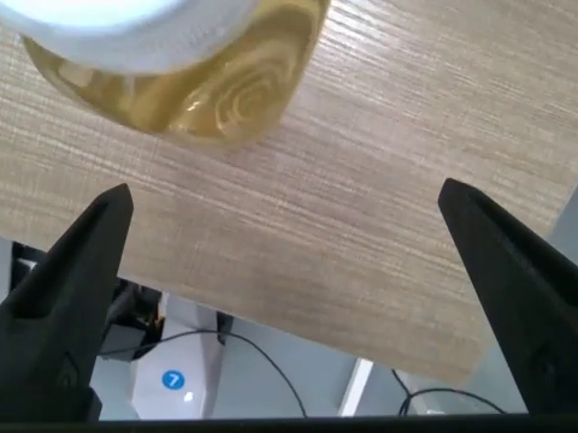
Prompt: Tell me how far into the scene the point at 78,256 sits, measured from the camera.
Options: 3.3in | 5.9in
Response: 3.3in

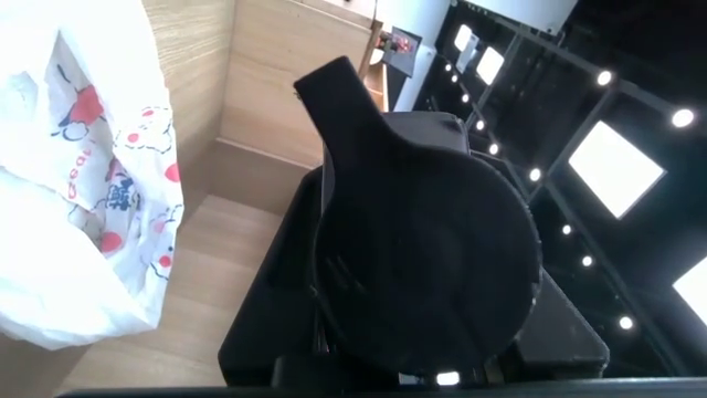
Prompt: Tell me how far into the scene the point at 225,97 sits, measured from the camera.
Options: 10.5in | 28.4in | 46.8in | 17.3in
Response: 28.4in

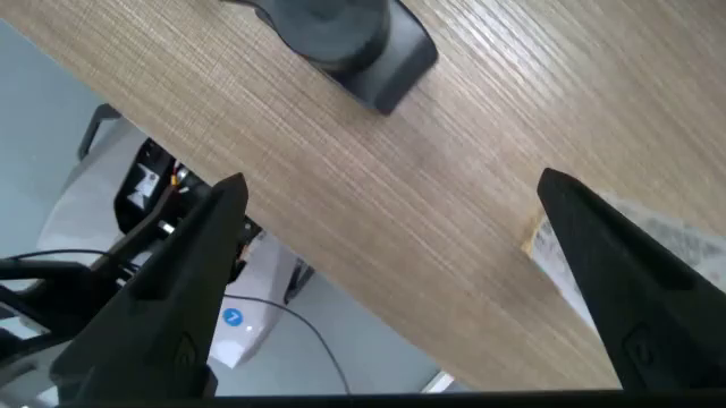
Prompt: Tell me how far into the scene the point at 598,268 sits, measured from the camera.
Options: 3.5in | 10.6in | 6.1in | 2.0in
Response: 3.5in

